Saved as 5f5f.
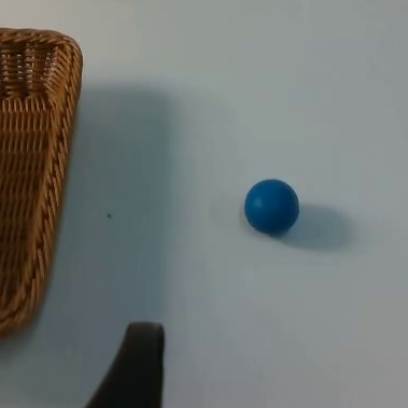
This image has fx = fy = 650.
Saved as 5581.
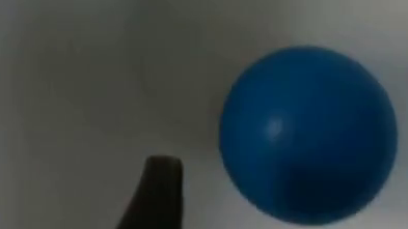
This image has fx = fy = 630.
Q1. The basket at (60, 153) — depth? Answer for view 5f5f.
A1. Roughly 0.503m.

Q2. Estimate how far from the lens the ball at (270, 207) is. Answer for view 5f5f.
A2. I'd say 0.500m.

